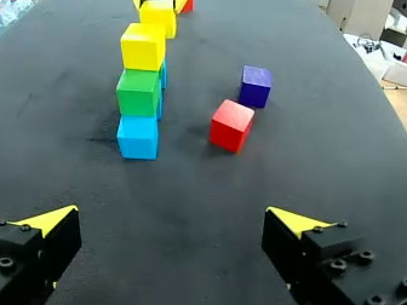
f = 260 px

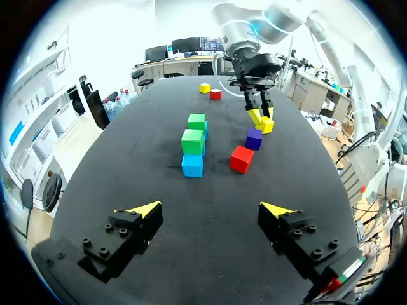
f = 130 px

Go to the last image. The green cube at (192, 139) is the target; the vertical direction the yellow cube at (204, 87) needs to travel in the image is down.
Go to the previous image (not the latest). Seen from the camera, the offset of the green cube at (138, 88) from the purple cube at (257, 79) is 114 millimetres to the left, 17 millimetres down and 53 millimetres back.
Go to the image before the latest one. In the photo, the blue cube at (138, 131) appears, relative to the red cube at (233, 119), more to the left.
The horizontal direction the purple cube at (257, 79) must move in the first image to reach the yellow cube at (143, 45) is left.
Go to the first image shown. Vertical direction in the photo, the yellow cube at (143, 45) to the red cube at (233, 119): down.
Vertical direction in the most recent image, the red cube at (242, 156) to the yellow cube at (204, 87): up.
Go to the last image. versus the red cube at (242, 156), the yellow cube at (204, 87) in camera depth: farther
